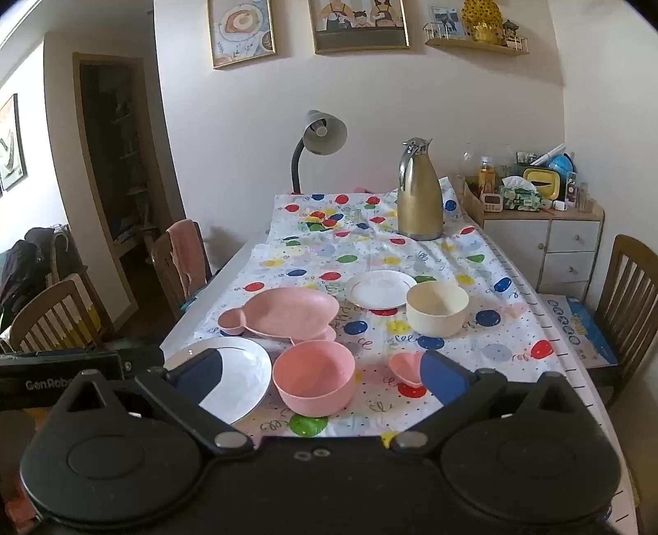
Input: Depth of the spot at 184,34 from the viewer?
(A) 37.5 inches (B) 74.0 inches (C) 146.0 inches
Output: A
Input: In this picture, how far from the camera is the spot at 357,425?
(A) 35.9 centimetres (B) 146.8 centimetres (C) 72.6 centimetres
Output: A
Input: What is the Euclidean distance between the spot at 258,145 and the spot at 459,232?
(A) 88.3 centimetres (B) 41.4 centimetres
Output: A
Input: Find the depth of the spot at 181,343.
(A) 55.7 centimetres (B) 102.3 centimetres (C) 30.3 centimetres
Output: A
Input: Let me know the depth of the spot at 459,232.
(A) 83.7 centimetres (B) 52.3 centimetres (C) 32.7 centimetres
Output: A
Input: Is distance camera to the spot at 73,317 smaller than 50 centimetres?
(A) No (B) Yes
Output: A
